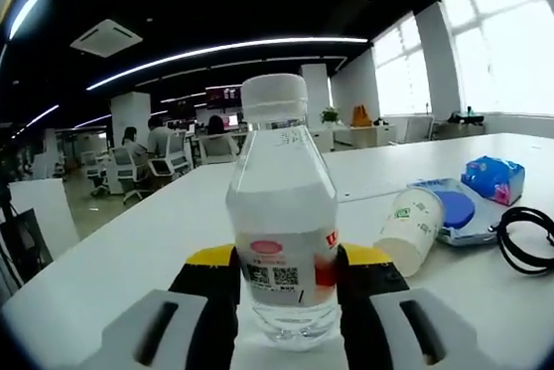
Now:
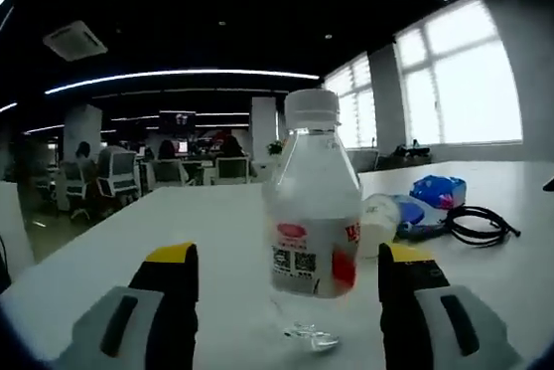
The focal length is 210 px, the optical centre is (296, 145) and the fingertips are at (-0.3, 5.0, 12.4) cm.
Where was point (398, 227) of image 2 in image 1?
[438, 234]
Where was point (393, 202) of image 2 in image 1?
[435, 197]
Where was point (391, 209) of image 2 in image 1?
[426, 212]
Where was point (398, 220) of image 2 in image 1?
[438, 225]
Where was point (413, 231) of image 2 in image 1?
[456, 241]
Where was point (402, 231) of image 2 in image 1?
[443, 238]
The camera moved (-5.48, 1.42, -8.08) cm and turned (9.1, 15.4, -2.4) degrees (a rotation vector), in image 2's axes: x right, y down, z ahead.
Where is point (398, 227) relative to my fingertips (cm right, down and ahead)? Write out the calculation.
In image 1: (438, 234)
Lens distortion: too large to triangulate
Estimated depth ≈ 30.4 cm
Right of the camera ≈ 17.2 cm
Down from the camera ≈ 13.6 cm
From the fingertips = (right, down, depth) − fingertips = (17.2, 13.6, 30.4) − (-0.3, 5.0, 12.4) = (17.5, 8.6, 18.0) cm
Would the fingertips close on that exact spot? no
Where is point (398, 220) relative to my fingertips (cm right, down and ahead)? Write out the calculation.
In image 1: (438, 225)
Lens distortion: too large to triangulate
Estimated depth ≈ 28.1 cm
Right of the camera ≈ 15.7 cm
Down from the camera ≈ 11.4 cm
From the fingertips = (right, down, depth) − fingertips = (15.7, 11.4, 28.1) − (-0.3, 5.0, 12.4) = (16.0, 6.4, 15.7) cm
Would the fingertips close on that exact spot? no
